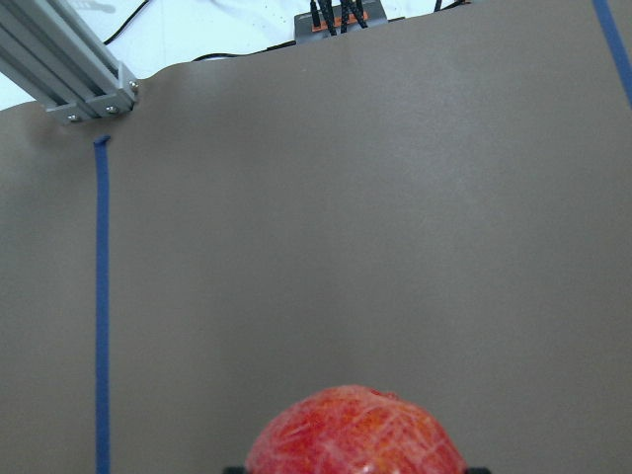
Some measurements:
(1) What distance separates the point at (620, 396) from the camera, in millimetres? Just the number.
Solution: 272
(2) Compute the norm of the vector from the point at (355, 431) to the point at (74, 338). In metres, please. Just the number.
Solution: 0.282
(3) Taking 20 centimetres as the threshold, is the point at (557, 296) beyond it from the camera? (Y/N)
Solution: Y
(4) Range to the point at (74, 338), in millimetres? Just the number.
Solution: 335
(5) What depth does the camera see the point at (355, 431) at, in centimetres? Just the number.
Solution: 12.6
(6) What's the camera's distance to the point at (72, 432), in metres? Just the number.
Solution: 0.316
